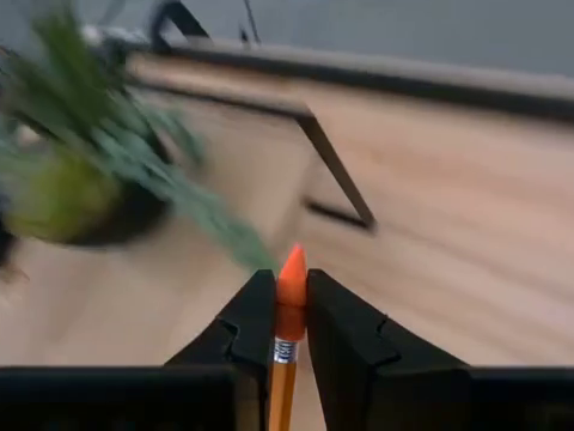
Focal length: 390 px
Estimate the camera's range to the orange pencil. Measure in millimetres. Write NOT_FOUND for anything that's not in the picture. Seen from the camera, the orange pencil lies at a depth of 98 mm.
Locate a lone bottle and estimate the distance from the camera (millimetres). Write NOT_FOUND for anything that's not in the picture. NOT_FOUND
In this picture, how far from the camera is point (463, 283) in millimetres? The range from the camera to point (463, 283) is 317 mm.
